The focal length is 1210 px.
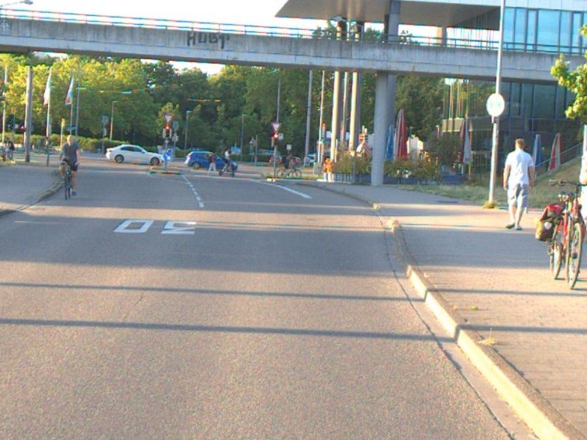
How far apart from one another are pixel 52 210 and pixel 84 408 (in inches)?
919

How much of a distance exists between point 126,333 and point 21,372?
76.6 inches

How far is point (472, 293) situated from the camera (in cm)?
1323

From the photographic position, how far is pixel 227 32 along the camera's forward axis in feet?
204

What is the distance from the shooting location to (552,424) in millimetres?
6976

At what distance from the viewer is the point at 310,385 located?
840cm

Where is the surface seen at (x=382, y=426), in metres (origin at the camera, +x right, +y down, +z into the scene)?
(0.51, 1.14, 7.21)

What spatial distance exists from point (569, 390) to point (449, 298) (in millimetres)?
4724

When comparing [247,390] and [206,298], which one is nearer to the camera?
[247,390]

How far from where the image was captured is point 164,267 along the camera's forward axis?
53.2 ft

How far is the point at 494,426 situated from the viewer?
7.39m

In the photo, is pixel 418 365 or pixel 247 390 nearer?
pixel 247 390

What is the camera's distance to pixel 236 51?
5901 cm

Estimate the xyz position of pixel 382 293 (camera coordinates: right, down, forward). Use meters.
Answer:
(1.02, 0.80, 14.13)

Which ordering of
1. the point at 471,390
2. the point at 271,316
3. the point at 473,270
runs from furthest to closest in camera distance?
1. the point at 473,270
2. the point at 271,316
3. the point at 471,390

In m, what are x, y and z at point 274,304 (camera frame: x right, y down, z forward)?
(-0.20, 0.84, 12.67)

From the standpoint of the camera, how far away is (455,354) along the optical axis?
9.90 m

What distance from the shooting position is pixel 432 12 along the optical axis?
76041 millimetres

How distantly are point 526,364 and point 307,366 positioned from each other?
5.18 ft

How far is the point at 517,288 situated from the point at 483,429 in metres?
6.87

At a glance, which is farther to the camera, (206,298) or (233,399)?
(206,298)

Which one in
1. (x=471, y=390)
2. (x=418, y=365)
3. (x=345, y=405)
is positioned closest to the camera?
(x=345, y=405)

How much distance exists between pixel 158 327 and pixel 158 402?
3101mm
